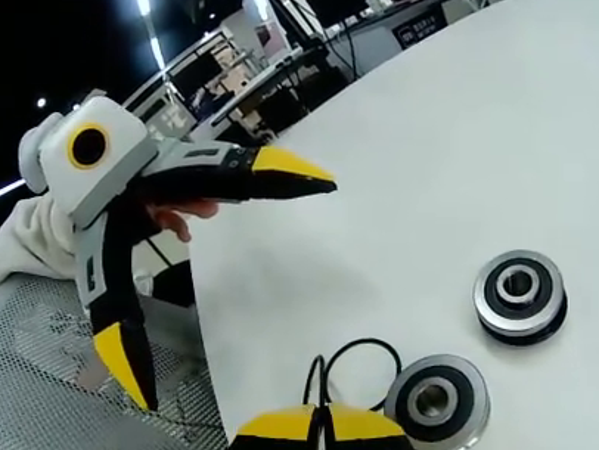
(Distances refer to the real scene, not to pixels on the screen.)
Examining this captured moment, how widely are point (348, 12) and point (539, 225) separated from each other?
2.677m

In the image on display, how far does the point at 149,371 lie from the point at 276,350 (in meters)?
0.085

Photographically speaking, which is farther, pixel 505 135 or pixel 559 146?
pixel 505 135

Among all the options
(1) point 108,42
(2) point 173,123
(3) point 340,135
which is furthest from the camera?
(2) point 173,123

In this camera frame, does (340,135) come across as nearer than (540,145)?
No

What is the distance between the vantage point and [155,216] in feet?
0.774

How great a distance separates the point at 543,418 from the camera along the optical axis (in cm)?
7.3

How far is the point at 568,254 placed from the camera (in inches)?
4.40

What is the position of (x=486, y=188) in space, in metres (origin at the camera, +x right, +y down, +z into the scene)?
(0.123, -0.027, 0.181)

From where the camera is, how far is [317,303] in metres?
0.198

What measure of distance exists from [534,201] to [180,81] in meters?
3.599

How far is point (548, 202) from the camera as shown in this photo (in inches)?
5.51

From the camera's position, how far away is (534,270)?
10.2 cm

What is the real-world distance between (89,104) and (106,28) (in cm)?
427.3

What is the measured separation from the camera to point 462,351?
0.118 m

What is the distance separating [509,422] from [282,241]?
23.4 cm

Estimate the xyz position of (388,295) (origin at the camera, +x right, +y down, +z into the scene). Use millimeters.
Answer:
(51, 40, 168)

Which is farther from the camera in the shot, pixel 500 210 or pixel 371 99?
pixel 371 99

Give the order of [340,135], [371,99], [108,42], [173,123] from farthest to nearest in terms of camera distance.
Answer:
[173,123] → [108,42] → [371,99] → [340,135]

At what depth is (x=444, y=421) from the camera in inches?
3.33

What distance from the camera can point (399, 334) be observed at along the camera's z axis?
145 millimetres

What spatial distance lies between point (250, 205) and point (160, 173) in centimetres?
22.1

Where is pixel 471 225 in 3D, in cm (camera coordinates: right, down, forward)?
(10.2, -0.2, 16.7)
